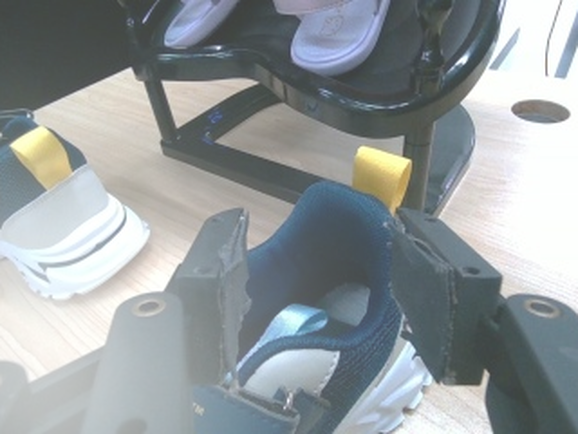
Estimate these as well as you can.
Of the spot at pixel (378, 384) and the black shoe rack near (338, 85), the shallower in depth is the spot at pixel (378, 384).
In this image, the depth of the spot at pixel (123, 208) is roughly 0.275m.
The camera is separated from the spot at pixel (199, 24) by 0.277m.
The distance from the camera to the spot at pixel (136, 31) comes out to 0.318m.
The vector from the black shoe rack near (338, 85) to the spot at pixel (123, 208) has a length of 0.169m.
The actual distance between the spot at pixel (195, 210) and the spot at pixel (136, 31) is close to 0.155m.
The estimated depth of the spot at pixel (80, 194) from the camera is 0.248m.
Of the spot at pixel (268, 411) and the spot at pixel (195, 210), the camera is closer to the spot at pixel (268, 411).
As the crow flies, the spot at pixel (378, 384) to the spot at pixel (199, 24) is 0.256m.
